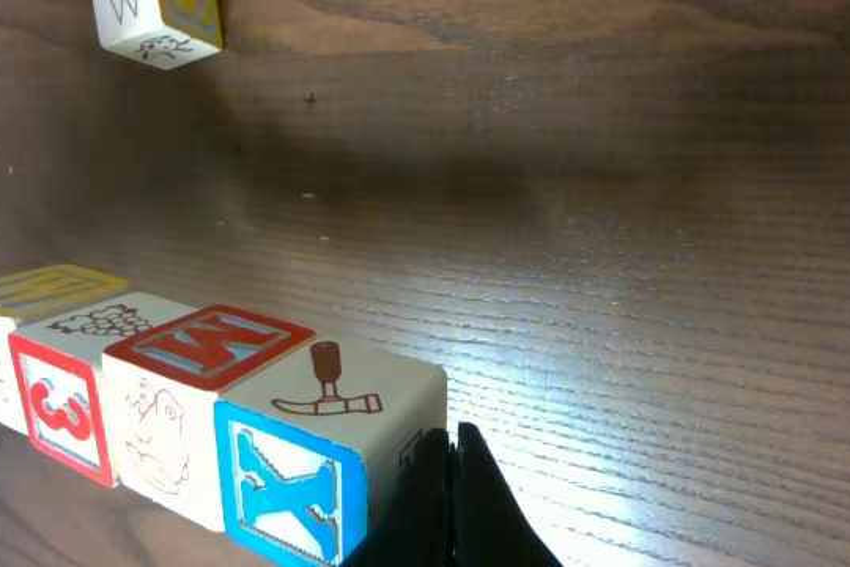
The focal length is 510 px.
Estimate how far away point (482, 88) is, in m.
0.168
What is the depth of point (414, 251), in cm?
18.2
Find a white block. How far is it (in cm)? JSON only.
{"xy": [55, 345], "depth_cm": 10.5}
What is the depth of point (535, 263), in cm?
16.8
